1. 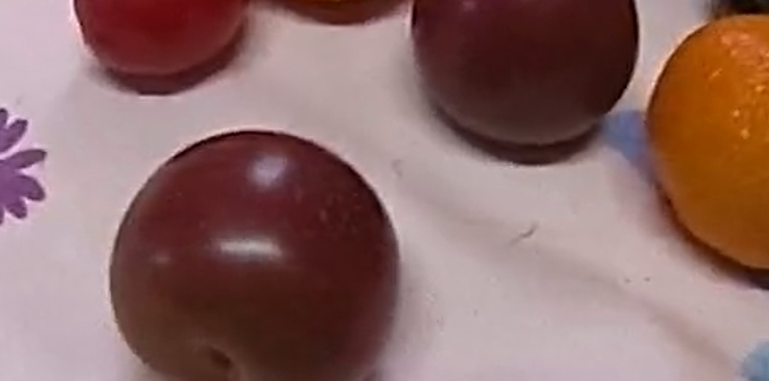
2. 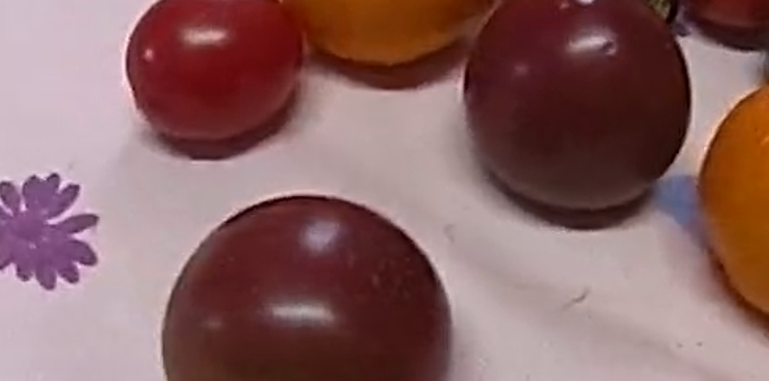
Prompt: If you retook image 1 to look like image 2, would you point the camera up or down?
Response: Up.

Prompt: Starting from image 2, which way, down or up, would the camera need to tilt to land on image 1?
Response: Down.

